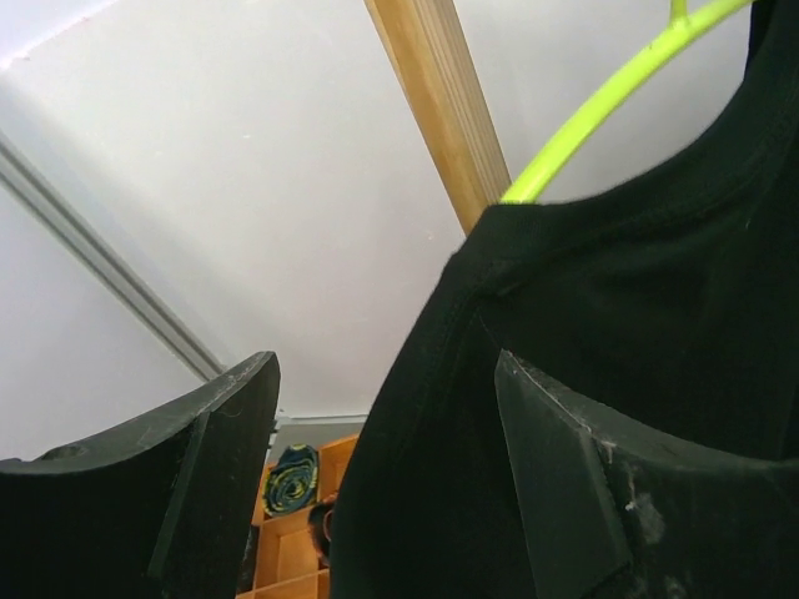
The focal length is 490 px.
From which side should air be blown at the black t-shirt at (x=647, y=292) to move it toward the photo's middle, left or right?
Right
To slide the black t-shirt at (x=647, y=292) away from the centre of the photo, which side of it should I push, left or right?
Left
